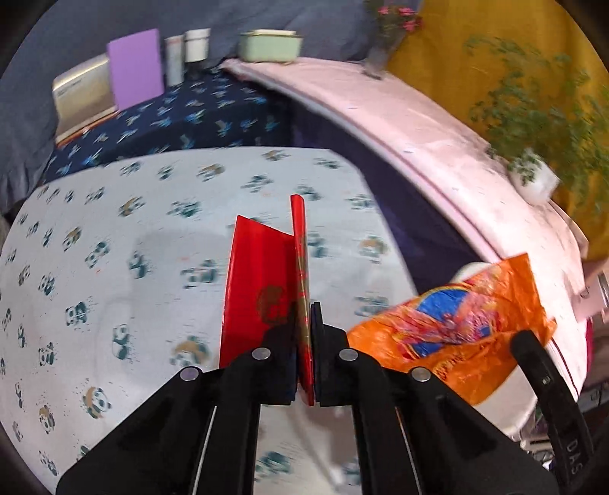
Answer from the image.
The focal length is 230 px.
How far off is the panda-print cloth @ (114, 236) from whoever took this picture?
8.1 in
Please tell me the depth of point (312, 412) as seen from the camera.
6.0 in
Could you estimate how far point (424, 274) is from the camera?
23.6 in
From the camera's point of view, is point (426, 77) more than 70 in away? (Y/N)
N
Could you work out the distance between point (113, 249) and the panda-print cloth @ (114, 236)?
0.7 in
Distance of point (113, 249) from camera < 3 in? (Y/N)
N
